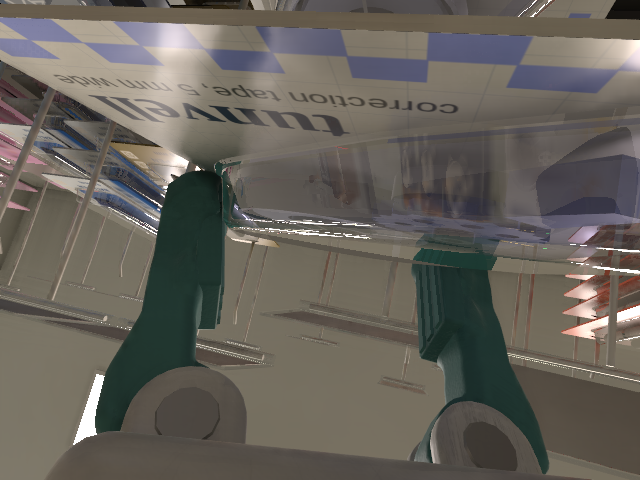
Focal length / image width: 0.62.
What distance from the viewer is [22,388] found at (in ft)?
5.884

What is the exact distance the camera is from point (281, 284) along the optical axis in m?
1.704

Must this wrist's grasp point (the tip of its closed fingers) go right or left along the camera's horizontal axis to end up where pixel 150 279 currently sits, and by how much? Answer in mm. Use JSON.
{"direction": "left", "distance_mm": 36}

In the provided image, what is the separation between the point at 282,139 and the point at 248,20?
0.108 ft

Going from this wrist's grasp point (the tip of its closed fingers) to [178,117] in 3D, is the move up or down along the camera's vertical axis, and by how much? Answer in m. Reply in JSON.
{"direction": "up", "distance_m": 0.016}

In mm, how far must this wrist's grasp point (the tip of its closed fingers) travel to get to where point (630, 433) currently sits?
173

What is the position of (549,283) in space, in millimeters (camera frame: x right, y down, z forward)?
(854, 162, 1512)

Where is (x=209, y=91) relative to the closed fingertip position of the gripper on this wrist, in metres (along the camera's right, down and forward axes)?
(-0.017, -0.016, -0.069)

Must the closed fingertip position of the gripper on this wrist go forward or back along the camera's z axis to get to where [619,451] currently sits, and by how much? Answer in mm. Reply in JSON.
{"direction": "forward", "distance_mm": 48}

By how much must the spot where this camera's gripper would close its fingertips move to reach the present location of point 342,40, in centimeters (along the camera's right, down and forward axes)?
(0.0, -1.4, -8.7)

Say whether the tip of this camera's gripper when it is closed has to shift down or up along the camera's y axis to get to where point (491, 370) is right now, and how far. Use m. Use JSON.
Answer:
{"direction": "down", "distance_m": 0.031}

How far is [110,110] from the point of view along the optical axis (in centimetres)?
7.0

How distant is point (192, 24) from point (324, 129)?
2.6cm

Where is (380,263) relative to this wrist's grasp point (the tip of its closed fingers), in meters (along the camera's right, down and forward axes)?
(0.244, 0.099, 1.528)

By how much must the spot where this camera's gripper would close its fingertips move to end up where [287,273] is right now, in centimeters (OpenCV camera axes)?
(-13.9, 14.5, 158.9)

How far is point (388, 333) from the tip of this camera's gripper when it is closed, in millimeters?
87

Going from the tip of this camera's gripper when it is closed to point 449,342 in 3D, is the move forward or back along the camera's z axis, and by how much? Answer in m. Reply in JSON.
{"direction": "back", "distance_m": 0.027}

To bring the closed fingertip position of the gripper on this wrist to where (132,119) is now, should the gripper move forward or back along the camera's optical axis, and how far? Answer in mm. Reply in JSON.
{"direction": "back", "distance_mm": 50}

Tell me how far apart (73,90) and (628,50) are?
0.070m

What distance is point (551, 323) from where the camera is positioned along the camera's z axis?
1.474 metres
